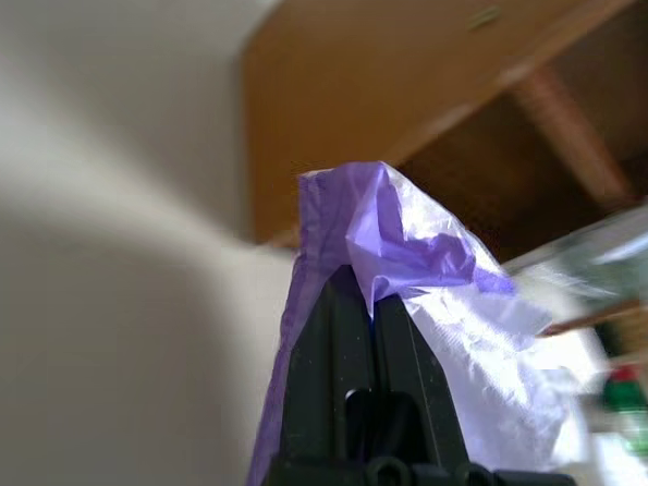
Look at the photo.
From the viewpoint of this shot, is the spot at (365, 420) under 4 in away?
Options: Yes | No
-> Yes
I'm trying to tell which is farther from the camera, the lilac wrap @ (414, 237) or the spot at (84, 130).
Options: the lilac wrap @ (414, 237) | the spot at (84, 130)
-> the spot at (84, 130)
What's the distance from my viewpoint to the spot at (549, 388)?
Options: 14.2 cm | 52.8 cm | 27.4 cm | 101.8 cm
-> 14.2 cm
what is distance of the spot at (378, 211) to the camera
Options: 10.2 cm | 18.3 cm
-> 10.2 cm
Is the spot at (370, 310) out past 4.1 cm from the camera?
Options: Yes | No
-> Yes
